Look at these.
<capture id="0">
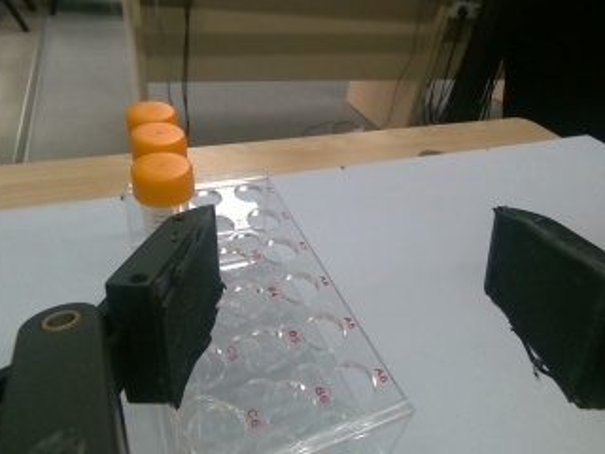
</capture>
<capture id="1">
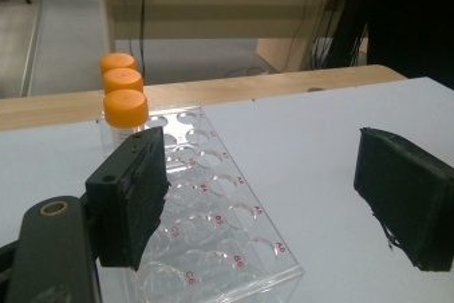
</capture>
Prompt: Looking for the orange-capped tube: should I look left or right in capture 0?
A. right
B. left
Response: B

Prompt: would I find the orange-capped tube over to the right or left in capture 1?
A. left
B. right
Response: A

